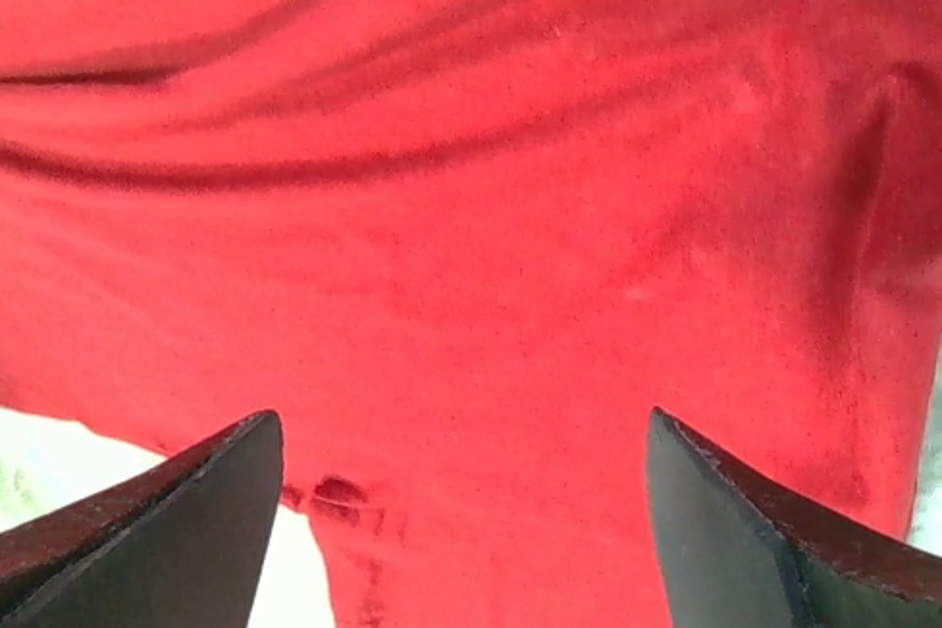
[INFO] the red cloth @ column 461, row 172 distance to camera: 23.8 centimetres
